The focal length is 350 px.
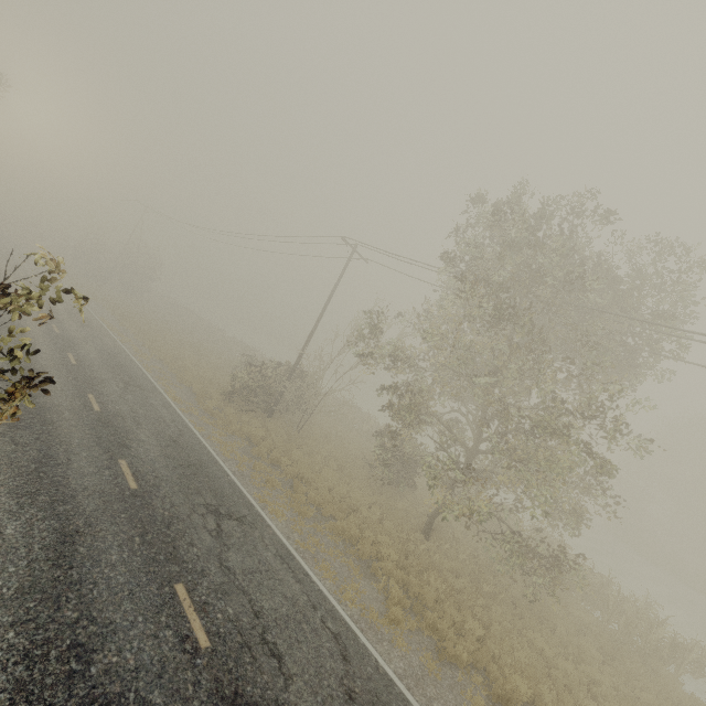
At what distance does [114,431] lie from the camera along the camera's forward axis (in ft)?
39.7

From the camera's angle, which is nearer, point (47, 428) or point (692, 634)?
point (47, 428)

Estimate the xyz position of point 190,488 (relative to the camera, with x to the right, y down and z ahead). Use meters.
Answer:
(-5.05, 4.19, 10.95)

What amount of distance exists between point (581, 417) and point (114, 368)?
20190 mm

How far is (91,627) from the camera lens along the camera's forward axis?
590 cm

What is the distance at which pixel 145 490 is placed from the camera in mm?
9852

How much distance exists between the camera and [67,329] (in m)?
20.8

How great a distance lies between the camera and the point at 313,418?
26.6 metres

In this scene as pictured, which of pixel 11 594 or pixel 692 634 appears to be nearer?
pixel 11 594

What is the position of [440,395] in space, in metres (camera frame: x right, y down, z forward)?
(4.29, 2.08, 17.28)

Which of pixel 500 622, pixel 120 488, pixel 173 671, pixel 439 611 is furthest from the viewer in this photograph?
pixel 500 622

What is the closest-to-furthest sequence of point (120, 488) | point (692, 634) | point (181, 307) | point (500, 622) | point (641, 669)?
point (120, 488), point (500, 622), point (641, 669), point (692, 634), point (181, 307)

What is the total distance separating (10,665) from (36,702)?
27.6 inches

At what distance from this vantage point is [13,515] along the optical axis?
7332 mm

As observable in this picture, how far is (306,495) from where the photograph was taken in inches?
571

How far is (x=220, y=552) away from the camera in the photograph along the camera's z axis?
8.86 metres

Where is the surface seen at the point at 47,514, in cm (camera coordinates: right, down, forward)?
(-666, 353, 770)

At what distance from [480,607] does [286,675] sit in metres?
8.05

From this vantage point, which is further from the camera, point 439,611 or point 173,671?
point 439,611

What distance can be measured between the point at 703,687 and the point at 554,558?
976 cm
